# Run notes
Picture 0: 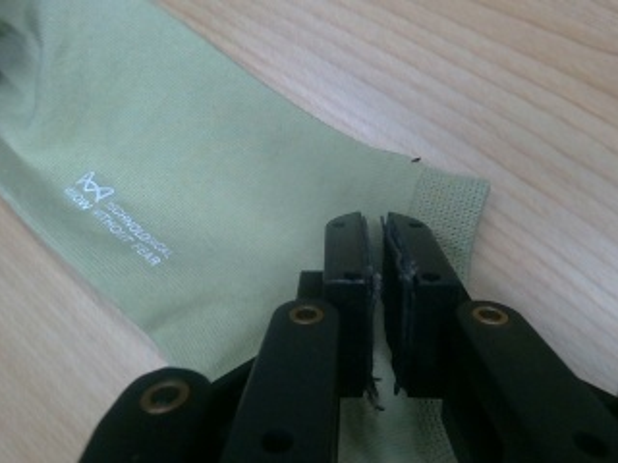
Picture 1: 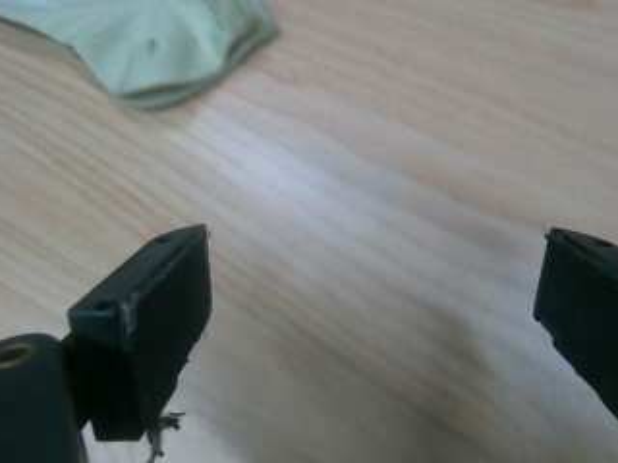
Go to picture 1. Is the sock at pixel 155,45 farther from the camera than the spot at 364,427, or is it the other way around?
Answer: the sock at pixel 155,45
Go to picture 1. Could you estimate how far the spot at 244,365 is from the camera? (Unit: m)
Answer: 0.124 m
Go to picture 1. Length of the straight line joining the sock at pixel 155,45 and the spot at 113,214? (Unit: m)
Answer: 0.075 m
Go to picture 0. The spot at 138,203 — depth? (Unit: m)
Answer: 0.125 m
